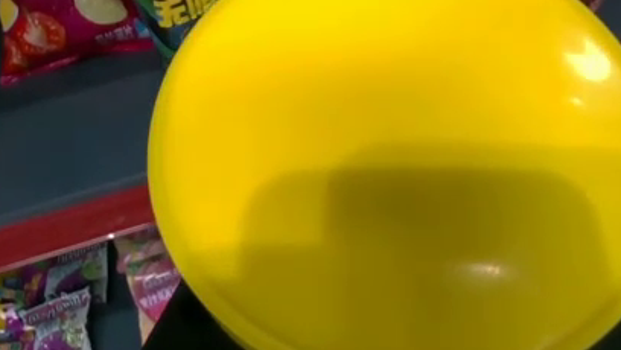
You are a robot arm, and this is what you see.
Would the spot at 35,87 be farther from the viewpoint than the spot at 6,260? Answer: yes
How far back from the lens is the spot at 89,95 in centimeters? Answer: 49.4
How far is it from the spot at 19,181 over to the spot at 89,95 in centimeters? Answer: 10.6
